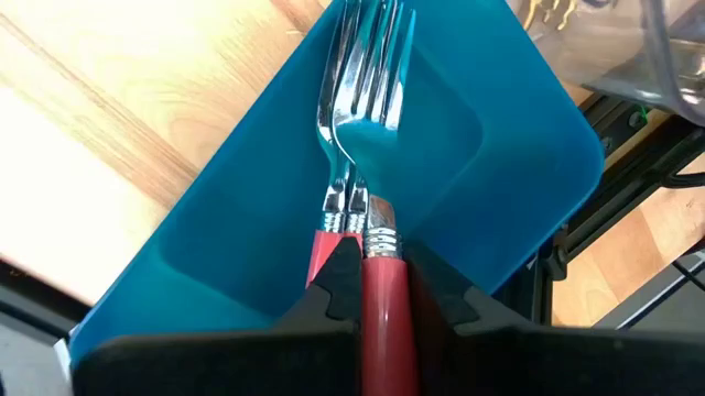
Comparing point (642,290) with point (172,199), the nearer to the camera is point (172,199).
The actual distance between point (648,240) and point (642,290) is close to 5 cm.
The camera depth at point (335,303) is 7 cm.
The distance from the camera to point (144,193) is 17 cm.
